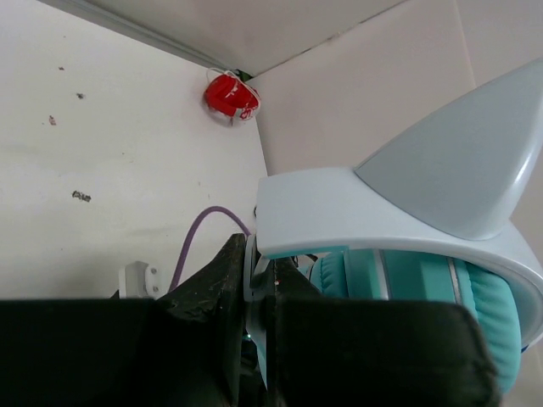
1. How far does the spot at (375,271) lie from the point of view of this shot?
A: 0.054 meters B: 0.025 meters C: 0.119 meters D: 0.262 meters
C
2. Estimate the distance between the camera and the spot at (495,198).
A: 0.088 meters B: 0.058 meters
A
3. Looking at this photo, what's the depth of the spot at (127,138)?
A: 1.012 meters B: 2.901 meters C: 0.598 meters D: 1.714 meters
C
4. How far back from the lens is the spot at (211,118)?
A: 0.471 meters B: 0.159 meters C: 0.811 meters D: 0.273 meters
C
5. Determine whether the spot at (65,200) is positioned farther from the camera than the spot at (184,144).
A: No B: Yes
A
